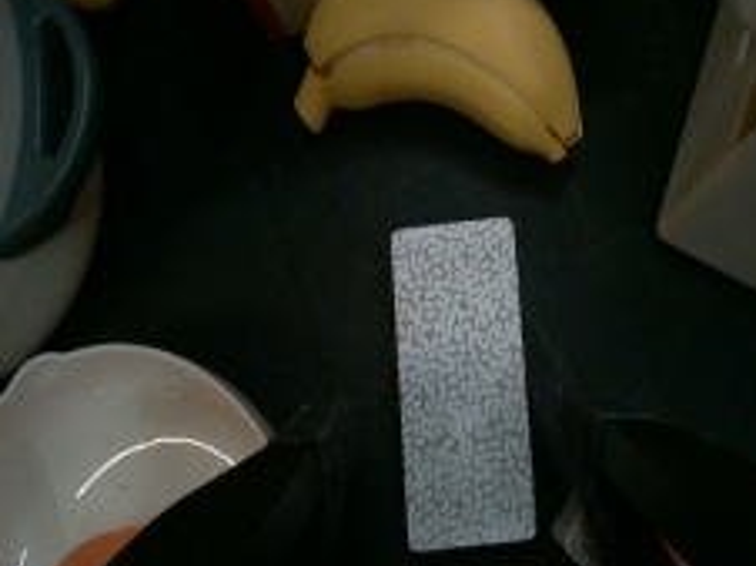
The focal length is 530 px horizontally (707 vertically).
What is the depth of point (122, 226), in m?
0.189
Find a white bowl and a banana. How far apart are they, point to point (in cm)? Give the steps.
White bowl: pixel (95, 440), depth ≈ 16.9 cm
Banana: pixel (413, 21), depth ≈ 16.2 cm
Offset across the image ≈ 14.2 cm
Depth offset = 16.9 - 16.2 = 0.7 cm
Straight-line distance = √(offset across the image² + depth offset²) = √(14.2² + 0.7²) = 14.2 cm
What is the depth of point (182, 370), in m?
0.151
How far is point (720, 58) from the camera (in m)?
0.163
